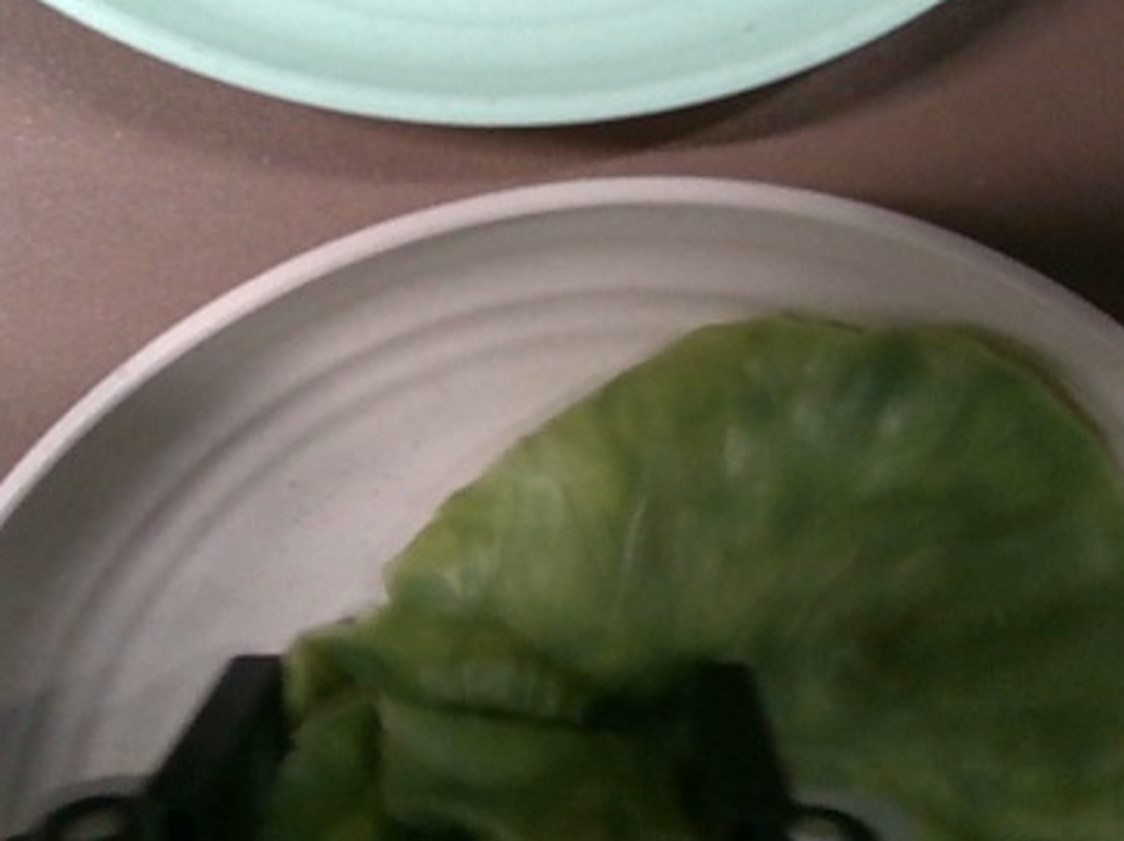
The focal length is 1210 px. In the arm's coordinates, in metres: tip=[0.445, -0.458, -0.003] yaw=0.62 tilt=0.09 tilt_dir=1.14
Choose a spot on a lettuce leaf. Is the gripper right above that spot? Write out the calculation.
Lettuce leaf: at (833, 541)
Where the gripper would land: (486, 756)
Offset right in the picture ≈ 0.043 m
Offset up in the picture ≈ 0.033 m
Picture right, in the arm's axes = (cos(yaw), sin(yaw)) = (cos(0.62), sin(0.62)) = (0.814, 0.581)
Picture up, in the arm's axes = (-sin(yaw), cos(yaw)) = (-0.581, 0.814)
Move = offset right × picture right + offset up × picture up = 0.043 × (0.814, 0.581) + 0.033 × (-0.581, 0.814) = (0.016, 0.052) m
New position = tip + move = (0.445, -0.458) + (0.016, 0.052) = (0.461, -0.406) m
Length of the move = √(0.016² + 0.052²) = 0.054 m
Lined up (within 0.02 m)? 0.054 ≥ 0.02, so no
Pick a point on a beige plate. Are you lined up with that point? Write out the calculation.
Beige plate: at (184, 476)
Where the gripper would land: (486, 756)
Offset right in the picture ≈ -0.036 m
Offset up in the picture ≈ 0.042 m
Picture right, in the arm's axes = (cos(yaw), sin(yaw)) = (cos(0.62), sin(0.62)) = (0.814, 0.581)
Picture up, in the arm's axes = (-sin(yaw), cos(yaw)) = (-0.581, 0.814)
Move = offset right × picture right + offset up × picture up = -0.036 × (0.814, 0.581) + 0.042 × (-0.581, 0.814) = (-0.054, 0.013) m
New position = tip + move = (0.445, -0.458) + (-0.054, 0.013) = (0.391, -0.445) m
Length of the move = √((-0.054)² + 0.013²) = 0.056 m
Lined up (within 0.02 m)? 0.056 ≥ 0.02, so no
